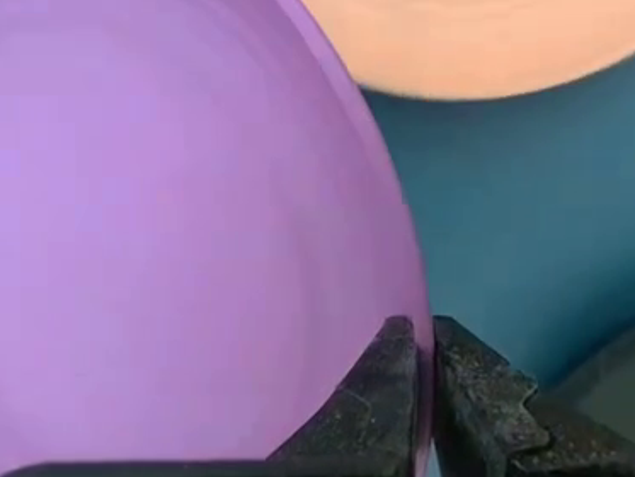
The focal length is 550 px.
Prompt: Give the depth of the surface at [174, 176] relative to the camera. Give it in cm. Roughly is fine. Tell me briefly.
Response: The surface at [174, 176] sits about 13 centimetres away.

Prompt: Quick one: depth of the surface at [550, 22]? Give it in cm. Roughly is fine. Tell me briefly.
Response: It's about 15 centimetres away.

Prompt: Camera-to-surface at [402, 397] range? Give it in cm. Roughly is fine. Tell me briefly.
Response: That's 7 centimetres.

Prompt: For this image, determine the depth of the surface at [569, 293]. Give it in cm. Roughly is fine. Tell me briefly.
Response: Roughly 19 centimetres from the viewpoint.

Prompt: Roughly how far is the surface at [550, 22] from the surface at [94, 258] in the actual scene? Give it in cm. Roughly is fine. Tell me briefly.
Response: About 14 centimetres.

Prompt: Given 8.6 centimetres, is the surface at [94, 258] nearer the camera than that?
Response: No

